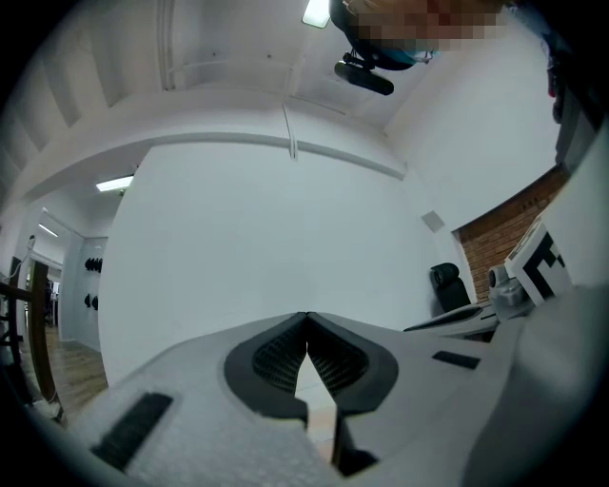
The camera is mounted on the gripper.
Who is nearer to the camera, point x=227, y=170 or point x=306, y=111? Answer: point x=227, y=170
Tell me how far it is between point x=306, y=112 and point x=416, y=303. Answer: 194.7 centimeters
Say the depth of point x=416, y=303. Answer: 75.7 centimeters
How far off is point x=415, y=156 from whoever took this picture? Answer: 131.4 centimeters
farther from camera: point x=306, y=112 or point x=318, y=207? Answer: point x=306, y=112
